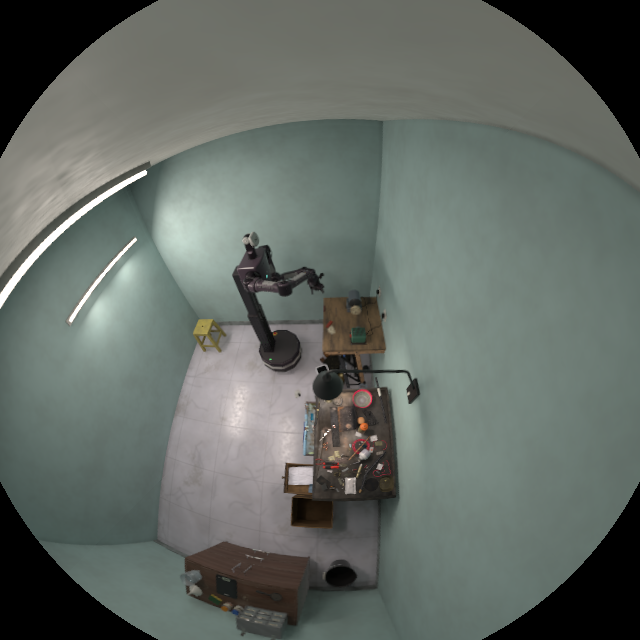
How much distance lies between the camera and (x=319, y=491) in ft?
3.84

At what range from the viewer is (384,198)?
1530 mm

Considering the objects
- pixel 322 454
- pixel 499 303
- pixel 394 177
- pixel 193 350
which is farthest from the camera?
pixel 193 350

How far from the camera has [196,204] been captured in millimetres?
1689

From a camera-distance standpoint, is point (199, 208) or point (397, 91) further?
point (199, 208)

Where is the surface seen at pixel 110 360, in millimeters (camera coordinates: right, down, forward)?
(-2032, 393, 1365)

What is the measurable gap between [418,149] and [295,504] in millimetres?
2797

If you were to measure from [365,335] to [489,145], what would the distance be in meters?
1.59

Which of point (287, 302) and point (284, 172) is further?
point (287, 302)

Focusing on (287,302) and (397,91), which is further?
(287,302)

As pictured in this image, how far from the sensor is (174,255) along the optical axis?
2147mm

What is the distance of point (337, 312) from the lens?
2.08 metres

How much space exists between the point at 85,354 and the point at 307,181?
2.51m

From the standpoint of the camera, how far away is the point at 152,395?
1910 millimetres

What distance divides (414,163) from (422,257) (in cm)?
51.4

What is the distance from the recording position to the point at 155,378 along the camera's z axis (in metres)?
2.01

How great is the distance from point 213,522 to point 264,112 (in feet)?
10.47

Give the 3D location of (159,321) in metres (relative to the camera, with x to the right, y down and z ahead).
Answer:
(-1.986, 0.019, 2.162)

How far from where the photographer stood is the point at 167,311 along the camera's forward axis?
2319mm

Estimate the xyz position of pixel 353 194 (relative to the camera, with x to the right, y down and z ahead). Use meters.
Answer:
(0.296, -1.109, 1.673)

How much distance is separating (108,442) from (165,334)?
5.026 ft

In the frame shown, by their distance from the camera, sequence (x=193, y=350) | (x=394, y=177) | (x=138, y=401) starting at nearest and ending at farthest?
(x=394, y=177), (x=138, y=401), (x=193, y=350)

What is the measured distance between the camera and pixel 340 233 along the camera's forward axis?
1995mm
